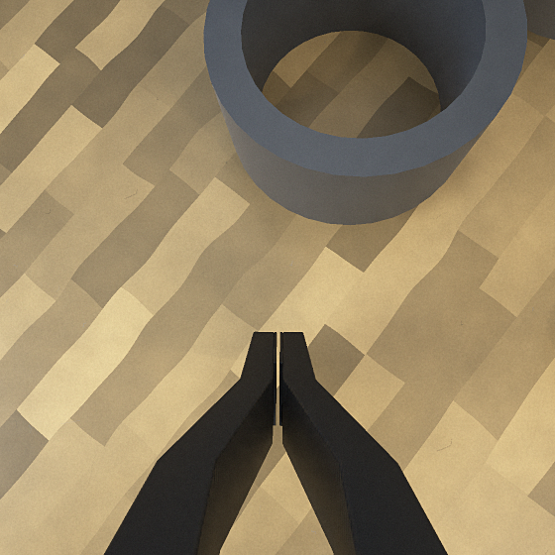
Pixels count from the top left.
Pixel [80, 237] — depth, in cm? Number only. 18.4
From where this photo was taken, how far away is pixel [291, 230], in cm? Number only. 17.8
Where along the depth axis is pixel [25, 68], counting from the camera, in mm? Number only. 201
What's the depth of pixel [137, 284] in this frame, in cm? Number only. 17.9
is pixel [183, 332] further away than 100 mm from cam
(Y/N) Y
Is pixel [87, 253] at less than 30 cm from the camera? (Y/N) Y
